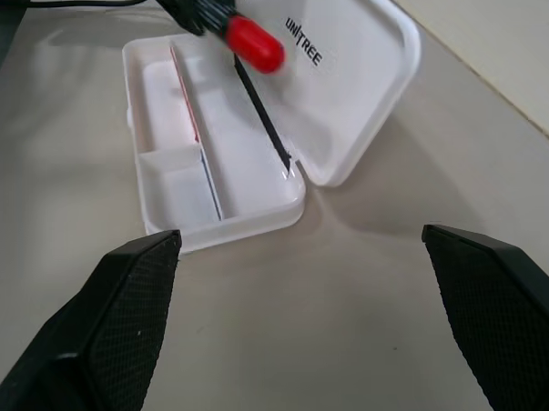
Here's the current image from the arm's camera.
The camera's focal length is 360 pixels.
From where this photo was taken, how far away is the surface at column 200, row 84 in cm?
28.8
Given the surface at column 490, row 75 and the surface at column 113, row 315, return the one closer to the camera.
surface at column 113, row 315
Range to the surface at column 223, row 125 in cm?
25.9
Depth of the surface at column 464, row 189 from the viewer in cm?
22.2
Camera distance of the surface at column 165, row 210 in cm?
21.4
Can you tell how far the surface at column 427, row 151 is from the camera in cm?
24.3
What distance is there between the surface at column 113, row 315 and the surface at column 165, row 210 in cm?
15.8
